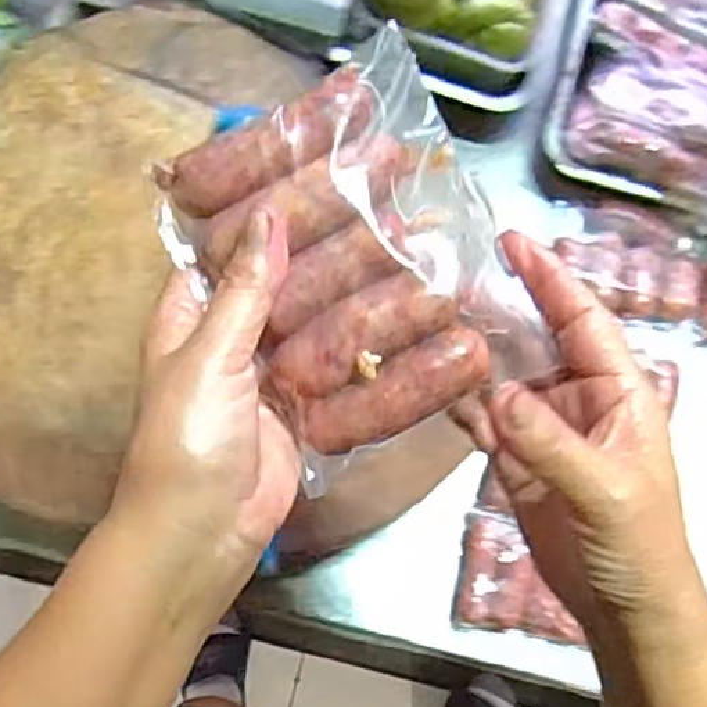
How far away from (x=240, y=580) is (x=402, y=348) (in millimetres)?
107

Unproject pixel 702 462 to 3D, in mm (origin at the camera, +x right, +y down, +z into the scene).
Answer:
(303, 96, 711)

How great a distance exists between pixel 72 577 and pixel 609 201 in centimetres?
58.5

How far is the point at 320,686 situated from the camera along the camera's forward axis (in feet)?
4.001

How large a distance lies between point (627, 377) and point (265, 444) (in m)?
0.141

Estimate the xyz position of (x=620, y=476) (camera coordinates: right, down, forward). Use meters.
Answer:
(0.094, 0.044, 0.288)

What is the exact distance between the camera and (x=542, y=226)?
29.01 inches

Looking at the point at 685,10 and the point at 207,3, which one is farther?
the point at 685,10

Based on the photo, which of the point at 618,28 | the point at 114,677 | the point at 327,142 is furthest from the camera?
the point at 618,28

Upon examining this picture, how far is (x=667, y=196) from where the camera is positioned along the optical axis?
705 mm

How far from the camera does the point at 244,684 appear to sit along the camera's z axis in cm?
119.9

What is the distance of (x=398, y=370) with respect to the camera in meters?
0.318

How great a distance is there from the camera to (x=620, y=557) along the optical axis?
28.6 cm

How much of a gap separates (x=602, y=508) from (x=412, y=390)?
8.2 centimetres

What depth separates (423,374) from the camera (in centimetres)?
31.7

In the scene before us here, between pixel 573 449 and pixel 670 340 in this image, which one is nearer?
pixel 573 449

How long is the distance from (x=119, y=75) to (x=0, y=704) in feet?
1.637

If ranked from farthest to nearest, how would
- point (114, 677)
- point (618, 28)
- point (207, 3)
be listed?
1. point (618, 28)
2. point (207, 3)
3. point (114, 677)

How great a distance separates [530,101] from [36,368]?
470 millimetres

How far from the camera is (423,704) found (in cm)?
120.6

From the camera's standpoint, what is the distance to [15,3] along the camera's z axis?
0.680 metres

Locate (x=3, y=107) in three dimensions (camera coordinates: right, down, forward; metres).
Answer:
(-0.259, -0.178, 0.638)

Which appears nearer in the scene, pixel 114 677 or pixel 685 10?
pixel 114 677
